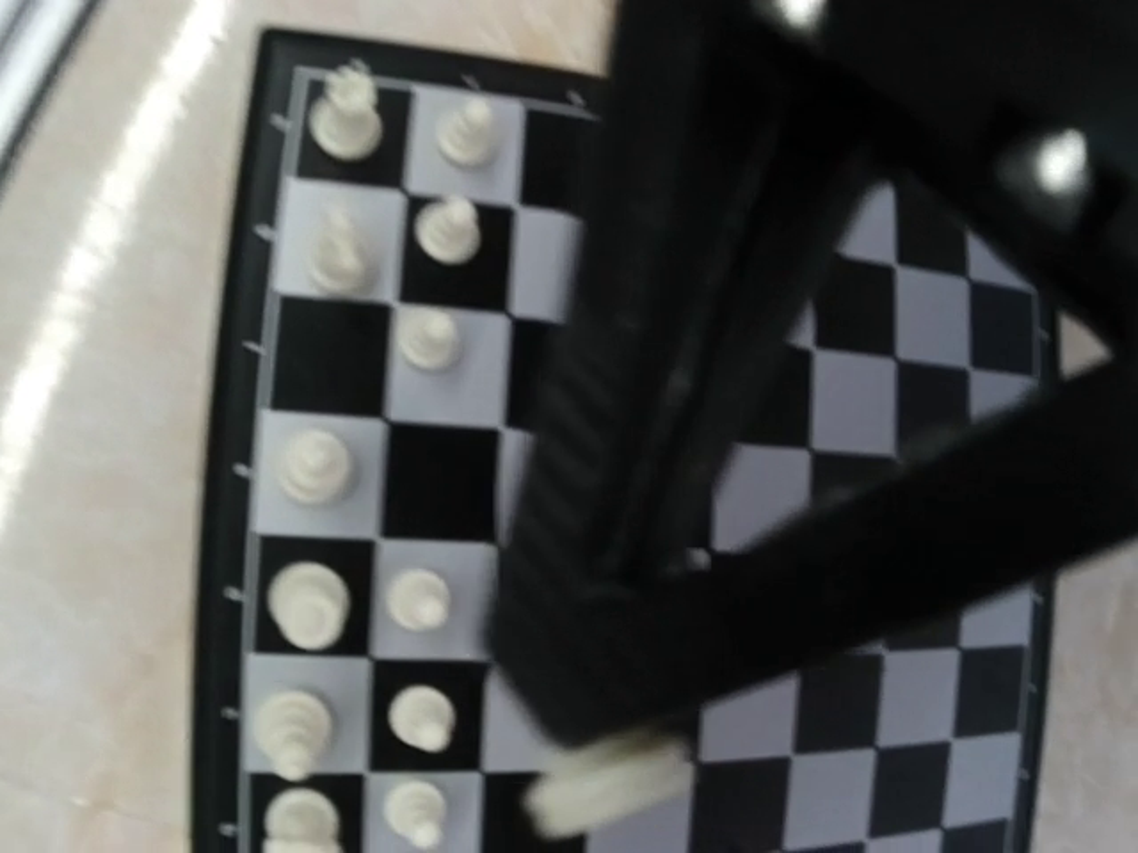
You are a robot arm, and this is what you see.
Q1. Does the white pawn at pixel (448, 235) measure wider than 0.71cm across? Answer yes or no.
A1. Yes.

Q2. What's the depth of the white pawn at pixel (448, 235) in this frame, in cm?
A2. 24.1cm.

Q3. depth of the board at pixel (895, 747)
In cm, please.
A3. 27.6cm.

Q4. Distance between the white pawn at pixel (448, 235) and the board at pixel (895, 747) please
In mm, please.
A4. 212mm.

